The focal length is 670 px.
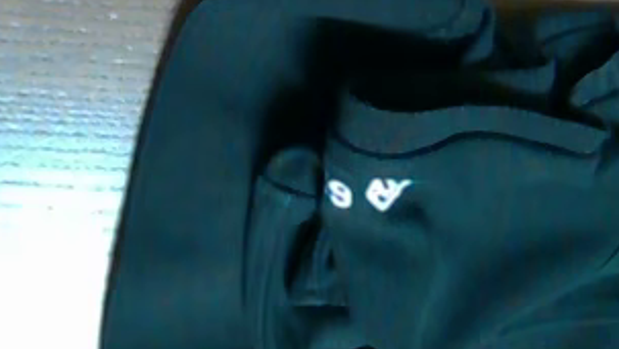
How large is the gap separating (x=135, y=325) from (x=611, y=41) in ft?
0.683

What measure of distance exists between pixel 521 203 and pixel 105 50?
0.153 m

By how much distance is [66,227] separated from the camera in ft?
0.722

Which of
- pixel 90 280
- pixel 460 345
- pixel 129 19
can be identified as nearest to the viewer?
pixel 129 19

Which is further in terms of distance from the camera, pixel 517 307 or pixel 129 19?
pixel 517 307

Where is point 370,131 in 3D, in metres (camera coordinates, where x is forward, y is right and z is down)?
(0.194, 0.017, -0.012)

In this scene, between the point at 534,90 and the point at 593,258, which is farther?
the point at 593,258

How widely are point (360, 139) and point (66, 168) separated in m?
0.097

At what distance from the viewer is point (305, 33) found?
21.0 centimetres

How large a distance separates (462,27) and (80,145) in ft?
0.419

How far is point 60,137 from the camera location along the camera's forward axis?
20.8 cm

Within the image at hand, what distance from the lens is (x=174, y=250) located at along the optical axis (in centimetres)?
23.3

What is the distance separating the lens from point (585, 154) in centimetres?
23.6

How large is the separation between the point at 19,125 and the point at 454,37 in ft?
0.461

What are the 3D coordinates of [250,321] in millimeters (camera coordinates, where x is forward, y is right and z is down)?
(246, -23, 54)

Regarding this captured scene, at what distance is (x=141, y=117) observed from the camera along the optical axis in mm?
217

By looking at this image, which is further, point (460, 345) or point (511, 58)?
point (460, 345)

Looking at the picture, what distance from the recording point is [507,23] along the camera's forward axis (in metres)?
0.259

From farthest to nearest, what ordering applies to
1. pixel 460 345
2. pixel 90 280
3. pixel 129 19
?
pixel 460 345 > pixel 90 280 > pixel 129 19

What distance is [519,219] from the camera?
252 mm

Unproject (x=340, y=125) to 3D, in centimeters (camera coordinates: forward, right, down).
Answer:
(19.6, 0.8, -1.4)

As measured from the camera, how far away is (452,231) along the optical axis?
0.775 feet

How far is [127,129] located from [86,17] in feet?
0.129
